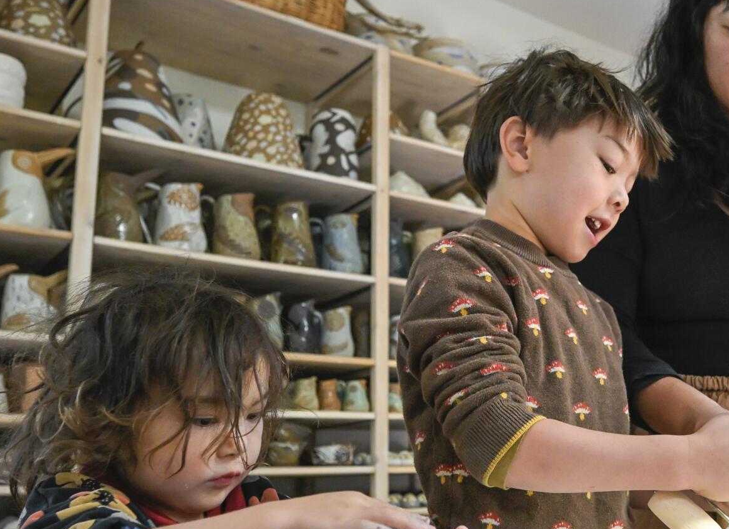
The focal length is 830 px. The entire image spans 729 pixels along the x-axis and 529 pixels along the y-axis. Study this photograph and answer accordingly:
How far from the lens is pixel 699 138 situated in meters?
0.94

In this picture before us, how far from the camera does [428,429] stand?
2.46 feet

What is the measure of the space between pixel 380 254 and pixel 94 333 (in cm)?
144

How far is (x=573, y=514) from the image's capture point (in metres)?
0.73

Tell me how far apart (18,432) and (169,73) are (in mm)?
1731

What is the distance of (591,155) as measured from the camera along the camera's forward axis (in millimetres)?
813

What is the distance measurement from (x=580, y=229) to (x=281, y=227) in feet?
4.47

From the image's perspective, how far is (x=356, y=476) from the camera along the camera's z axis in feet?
7.37

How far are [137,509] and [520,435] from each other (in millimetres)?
320

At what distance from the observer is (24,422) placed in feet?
2.85

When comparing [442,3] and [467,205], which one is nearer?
[467,205]

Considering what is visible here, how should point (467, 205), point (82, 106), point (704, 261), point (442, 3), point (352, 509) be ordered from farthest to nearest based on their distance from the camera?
point (442, 3), point (467, 205), point (82, 106), point (704, 261), point (352, 509)

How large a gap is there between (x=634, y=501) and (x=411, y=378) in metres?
0.29

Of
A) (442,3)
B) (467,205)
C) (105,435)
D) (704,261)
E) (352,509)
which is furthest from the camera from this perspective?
(442,3)

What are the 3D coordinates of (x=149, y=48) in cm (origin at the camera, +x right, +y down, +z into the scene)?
(-57, -57, 236)

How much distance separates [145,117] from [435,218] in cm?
87

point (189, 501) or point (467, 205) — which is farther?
point (467, 205)

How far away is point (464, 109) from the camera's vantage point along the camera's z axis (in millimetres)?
2578

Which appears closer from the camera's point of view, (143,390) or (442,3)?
(143,390)

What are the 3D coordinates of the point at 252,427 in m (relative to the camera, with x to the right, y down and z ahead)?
(-0.10, 0.15, 0.78)

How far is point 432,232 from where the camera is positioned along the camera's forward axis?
2355 millimetres

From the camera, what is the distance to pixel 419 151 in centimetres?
238

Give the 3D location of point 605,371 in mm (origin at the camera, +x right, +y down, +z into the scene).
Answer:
(240, 106, 803)
